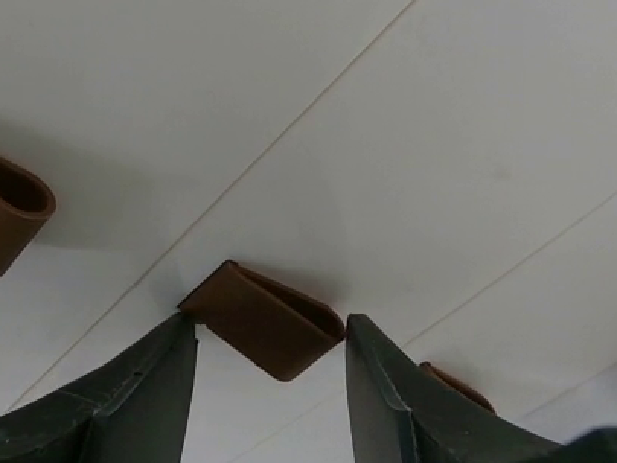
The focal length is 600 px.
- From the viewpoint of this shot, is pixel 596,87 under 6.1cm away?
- No
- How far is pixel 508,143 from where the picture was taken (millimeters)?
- About 128mm
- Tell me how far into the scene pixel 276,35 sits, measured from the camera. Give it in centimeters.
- About 10.1cm
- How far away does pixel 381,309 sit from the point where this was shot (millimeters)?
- About 159mm
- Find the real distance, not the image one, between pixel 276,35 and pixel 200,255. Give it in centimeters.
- About 5.2cm
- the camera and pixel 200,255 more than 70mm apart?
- Yes
